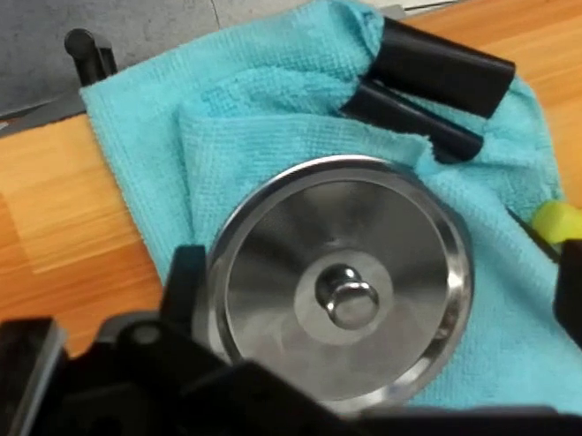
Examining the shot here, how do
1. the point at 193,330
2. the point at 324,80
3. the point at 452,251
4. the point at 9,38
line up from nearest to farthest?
1. the point at 193,330
2. the point at 324,80
3. the point at 452,251
4. the point at 9,38

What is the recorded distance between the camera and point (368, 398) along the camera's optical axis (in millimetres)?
241

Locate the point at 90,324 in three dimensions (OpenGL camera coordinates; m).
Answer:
(-0.068, -0.036, -0.221)

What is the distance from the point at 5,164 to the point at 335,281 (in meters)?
0.115

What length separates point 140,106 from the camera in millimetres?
203

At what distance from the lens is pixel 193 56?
0.203 m

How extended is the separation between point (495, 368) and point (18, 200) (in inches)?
7.12

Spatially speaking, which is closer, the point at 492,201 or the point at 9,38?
the point at 492,201

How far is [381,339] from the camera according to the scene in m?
0.236

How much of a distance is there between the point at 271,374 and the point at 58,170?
0.140 metres

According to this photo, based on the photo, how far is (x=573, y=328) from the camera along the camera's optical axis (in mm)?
157

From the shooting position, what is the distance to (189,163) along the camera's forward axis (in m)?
0.202

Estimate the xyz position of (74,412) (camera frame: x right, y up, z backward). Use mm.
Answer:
(-37, -33, -111)

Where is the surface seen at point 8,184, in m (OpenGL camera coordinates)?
(-0.091, 0.011, -0.206)

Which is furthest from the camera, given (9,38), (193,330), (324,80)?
(9,38)

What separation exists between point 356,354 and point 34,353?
0.150 metres

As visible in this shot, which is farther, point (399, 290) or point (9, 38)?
point (9, 38)

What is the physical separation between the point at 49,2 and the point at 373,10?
61.1 cm

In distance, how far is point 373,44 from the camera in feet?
0.659

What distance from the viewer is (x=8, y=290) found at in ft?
0.698

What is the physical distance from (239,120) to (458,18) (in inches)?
3.43

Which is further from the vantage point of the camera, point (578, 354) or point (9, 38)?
point (9, 38)

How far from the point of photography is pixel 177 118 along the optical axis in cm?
20.6
